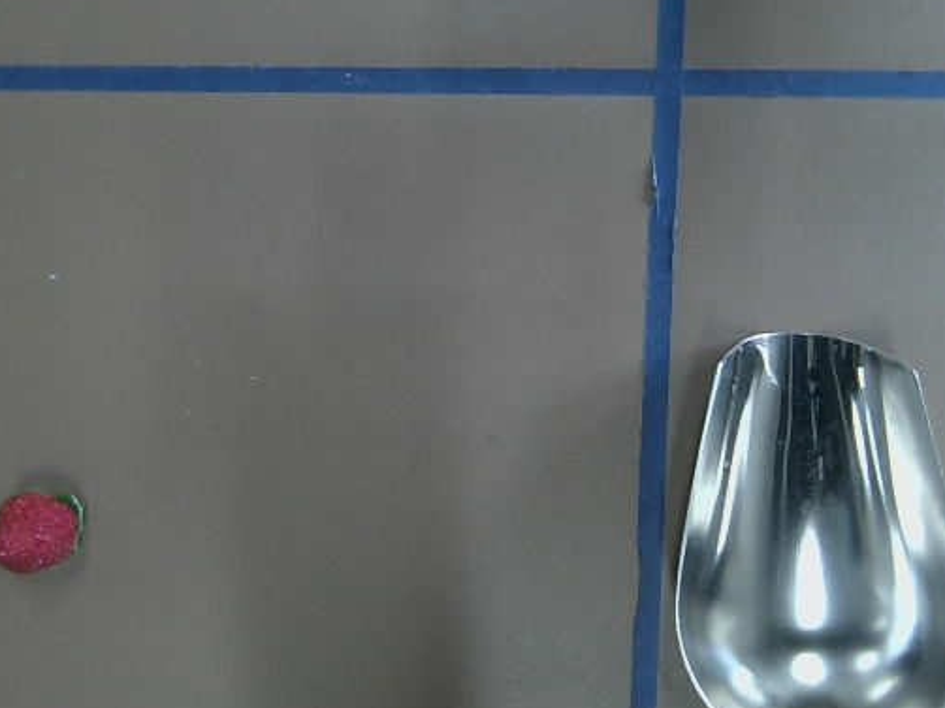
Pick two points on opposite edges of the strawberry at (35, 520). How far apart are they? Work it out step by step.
True span ≈ 3.0 cm
Edge pixels: (35, 492), (35, 571)
Span in pixels = 571 − 492 = 79 px
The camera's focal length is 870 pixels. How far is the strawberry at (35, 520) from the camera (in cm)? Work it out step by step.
Distance = focal length × true span ÷ span in pixels = 870 × 3.0 ÷ 79 = 33.0 cm
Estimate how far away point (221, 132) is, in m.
0.344
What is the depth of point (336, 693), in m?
0.350
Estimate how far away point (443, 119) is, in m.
0.339
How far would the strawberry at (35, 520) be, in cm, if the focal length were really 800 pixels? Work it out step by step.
Distance = focal length × true span ÷ span in pixels = 800 × 3.0 ÷ 79 = 30.4 cm
